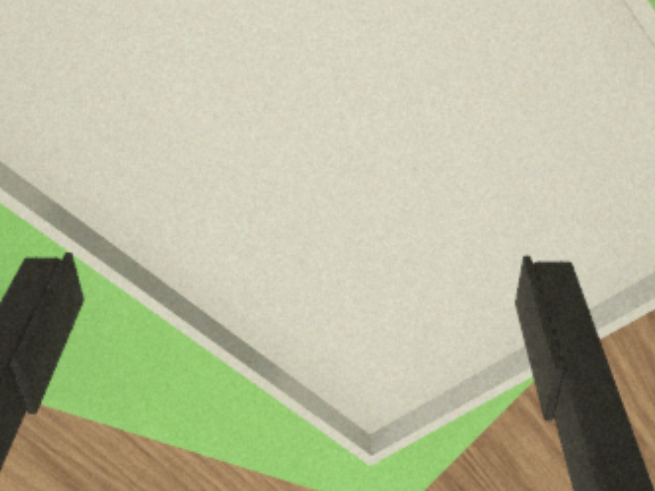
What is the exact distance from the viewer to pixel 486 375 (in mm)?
303

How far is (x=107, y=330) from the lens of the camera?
0.964ft

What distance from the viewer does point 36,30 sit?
0.217 m

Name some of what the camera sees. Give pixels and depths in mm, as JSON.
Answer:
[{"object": "tray", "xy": [216, 30], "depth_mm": 218}]

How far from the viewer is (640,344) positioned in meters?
0.303

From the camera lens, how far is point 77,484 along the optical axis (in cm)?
35.2
